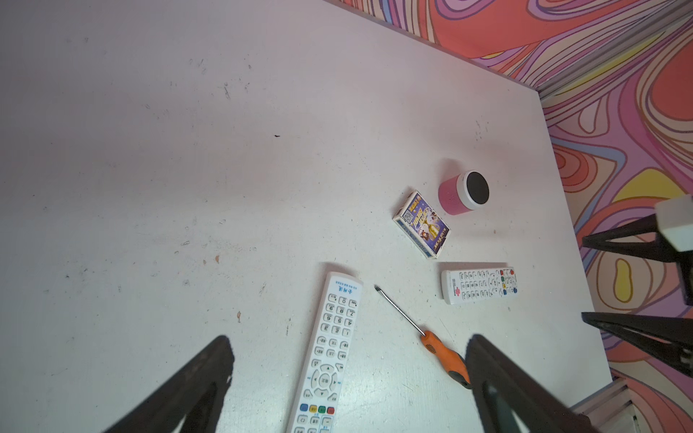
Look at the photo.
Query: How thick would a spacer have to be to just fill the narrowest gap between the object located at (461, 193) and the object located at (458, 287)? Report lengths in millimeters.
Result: 89
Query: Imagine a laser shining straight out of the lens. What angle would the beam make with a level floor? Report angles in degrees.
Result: 62
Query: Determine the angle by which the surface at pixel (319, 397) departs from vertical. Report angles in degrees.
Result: 87
